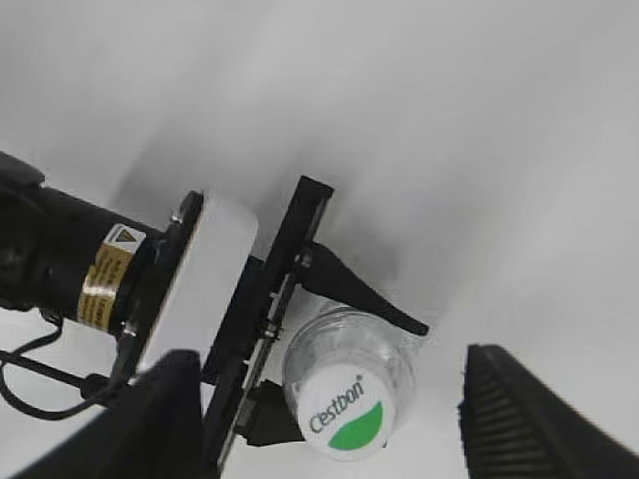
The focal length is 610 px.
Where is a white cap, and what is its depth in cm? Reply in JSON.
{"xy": [346, 401], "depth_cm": 20.9}
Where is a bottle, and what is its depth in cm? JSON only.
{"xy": [348, 376], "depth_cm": 21.1}
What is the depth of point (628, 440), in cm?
38.3
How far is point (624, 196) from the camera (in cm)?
39.6
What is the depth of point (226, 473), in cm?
39.3
